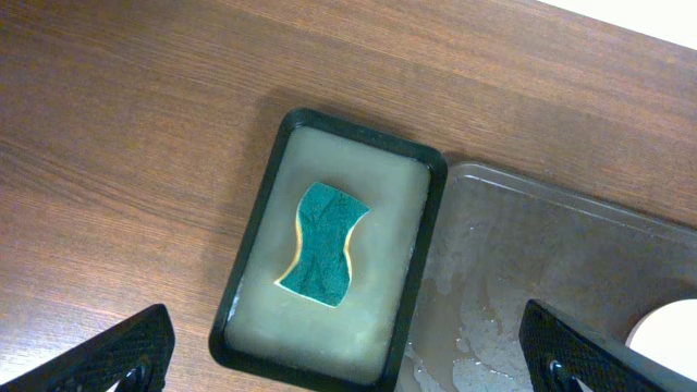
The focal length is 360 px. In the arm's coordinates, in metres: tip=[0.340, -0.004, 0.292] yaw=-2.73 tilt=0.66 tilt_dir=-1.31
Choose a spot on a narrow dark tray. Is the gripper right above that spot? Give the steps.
Narrow dark tray: at (235, 359)
Where the gripper would land: (317, 280)
Gap right in the image ≈ -0.079 m
Gap up in the image ≈ -0.079 m
Image right, in the arm's axes = (cos(yaw), sin(yaw)) = (cos(-2.73), sin(-2.73)) = (-0.916, -0.400)
Image up, in the arm's axes = (-sin(yaw), cos(yaw)) = (0.400, -0.916)
Move = gap right × image right + gap up × image up = -0.079 × (-0.916, -0.400) + (-0.079) × (0.400, -0.916) = (0.041, 0.104) m
New position = tip + move = (0.340, -0.004) + (0.041, 0.104) = (0.381, 0.100) m
Length of the move = √(0.041² + 0.104²) = 0.112 m
Lined up (within 0.02 m)? 0.112 ≥ 0.02, so no
